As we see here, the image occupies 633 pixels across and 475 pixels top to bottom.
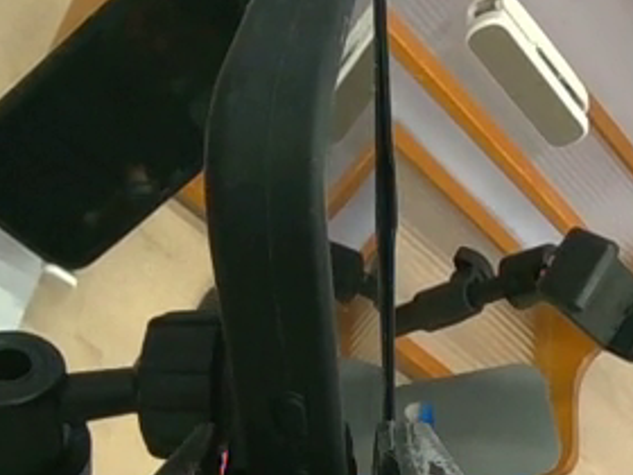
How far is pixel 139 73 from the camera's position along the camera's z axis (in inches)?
15.15

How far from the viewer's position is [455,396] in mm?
571

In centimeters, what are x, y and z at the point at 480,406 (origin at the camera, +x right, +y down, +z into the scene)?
(9.8, 10.0, 56.7)

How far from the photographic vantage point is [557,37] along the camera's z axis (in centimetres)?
69.1

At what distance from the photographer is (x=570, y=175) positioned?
63.8cm

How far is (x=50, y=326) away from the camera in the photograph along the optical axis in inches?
18.59

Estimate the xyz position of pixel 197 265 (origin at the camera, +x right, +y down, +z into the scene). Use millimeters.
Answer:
(-66, 17, 559)

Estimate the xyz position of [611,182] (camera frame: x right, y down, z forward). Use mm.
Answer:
(211, -39, 682)

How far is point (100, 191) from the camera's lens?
41.1cm

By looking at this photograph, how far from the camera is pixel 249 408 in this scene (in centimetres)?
10.3

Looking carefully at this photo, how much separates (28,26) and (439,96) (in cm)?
22.0

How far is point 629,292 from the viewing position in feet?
1.45

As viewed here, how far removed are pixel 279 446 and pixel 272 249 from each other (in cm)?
2.4

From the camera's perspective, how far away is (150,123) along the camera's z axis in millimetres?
398
